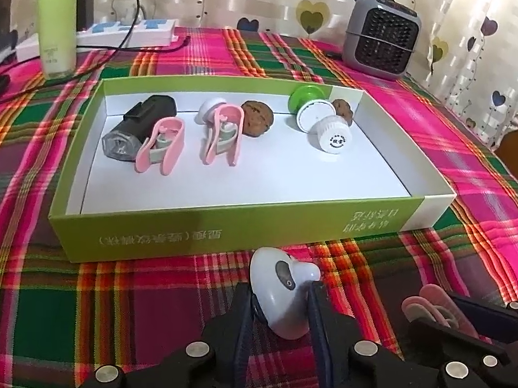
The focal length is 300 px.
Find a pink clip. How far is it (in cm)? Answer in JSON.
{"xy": [226, 113], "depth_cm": 21.0}
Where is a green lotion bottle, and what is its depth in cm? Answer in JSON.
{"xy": [55, 23], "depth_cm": 20.3}
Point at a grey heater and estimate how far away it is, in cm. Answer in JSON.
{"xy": [383, 29], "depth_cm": 37.4}
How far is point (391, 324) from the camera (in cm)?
14.8
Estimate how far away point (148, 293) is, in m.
0.130
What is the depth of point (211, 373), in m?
0.073
